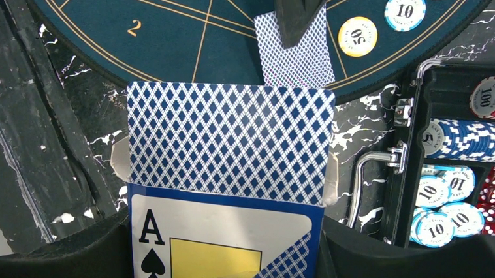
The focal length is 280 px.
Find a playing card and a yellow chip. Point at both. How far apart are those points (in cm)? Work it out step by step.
Playing card: pixel (296, 65), depth ≈ 30.2 cm
Yellow chip: pixel (357, 37), depth ≈ 29.3 cm
Difference across the image ≈ 6.8 cm
Depth difference = 30.2 - 29.3 = 0.9 cm
Straight-line distance = √(difference across the image² + depth difference²) = √(6.8² + 0.9²) = 6.9 cm
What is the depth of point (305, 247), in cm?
8.3
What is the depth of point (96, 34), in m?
0.308
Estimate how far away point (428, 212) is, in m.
0.306
